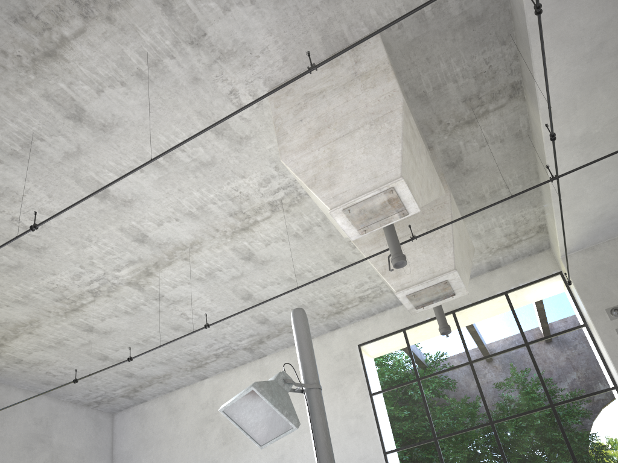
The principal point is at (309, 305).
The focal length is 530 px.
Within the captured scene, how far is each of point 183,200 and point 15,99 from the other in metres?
3.29

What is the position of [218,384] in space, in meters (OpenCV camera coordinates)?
(-3.02, 2.67, 17.75)

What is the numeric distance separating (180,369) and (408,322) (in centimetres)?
741

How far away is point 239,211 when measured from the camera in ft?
36.1

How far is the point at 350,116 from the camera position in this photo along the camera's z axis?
7.51 meters

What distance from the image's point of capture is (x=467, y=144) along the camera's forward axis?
10393mm

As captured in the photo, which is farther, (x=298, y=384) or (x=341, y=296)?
(x=341, y=296)

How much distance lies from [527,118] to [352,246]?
15.2 feet

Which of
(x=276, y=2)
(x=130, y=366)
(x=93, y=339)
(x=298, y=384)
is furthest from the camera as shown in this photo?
(x=130, y=366)

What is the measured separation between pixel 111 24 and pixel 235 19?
168 centimetres

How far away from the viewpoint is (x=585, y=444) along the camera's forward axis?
25.3m

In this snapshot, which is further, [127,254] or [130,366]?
[130,366]

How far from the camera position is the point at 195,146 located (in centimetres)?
931

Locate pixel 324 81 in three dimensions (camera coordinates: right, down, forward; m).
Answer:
(0.24, -3.39, 8.03)

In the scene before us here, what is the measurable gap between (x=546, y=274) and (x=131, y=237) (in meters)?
10.5

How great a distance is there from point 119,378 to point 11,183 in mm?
8832

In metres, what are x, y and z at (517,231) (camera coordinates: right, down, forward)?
(5.28, -1.86, 13.41)

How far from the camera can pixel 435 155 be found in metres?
10.2

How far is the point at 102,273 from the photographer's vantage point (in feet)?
39.4

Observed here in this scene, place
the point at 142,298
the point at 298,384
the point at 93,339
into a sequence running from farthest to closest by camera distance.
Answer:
the point at 93,339, the point at 142,298, the point at 298,384

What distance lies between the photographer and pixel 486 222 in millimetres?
12814

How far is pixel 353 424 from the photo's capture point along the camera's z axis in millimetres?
15038

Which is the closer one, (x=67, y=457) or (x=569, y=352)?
(x=67, y=457)
